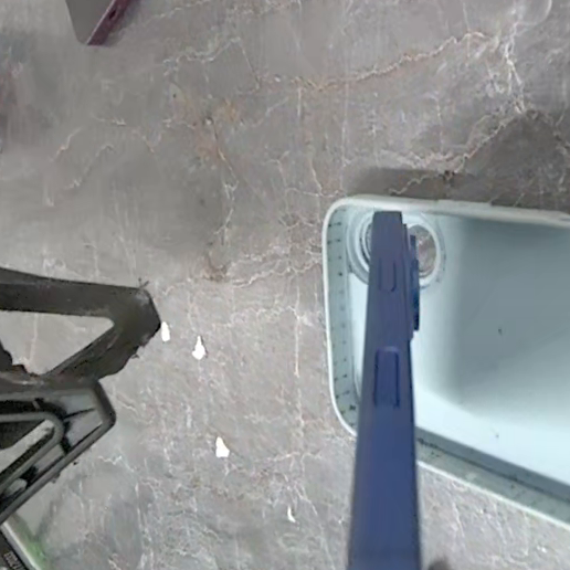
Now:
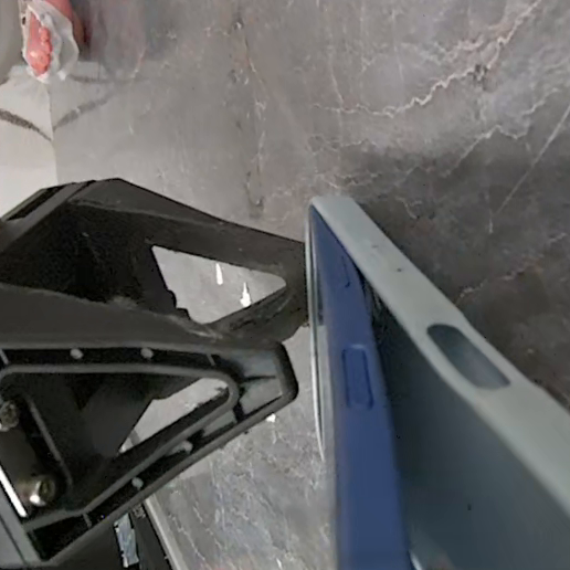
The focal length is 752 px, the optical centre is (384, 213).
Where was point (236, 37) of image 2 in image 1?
[204, 130]
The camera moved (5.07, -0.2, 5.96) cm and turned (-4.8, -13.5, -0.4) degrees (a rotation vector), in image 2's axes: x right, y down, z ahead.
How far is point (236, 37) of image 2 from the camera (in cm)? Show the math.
Same point in image 1: (204, 130)
Lens distortion: small, but non-square pixels can throw off triangulation
Depth by eye: about 25.8 cm
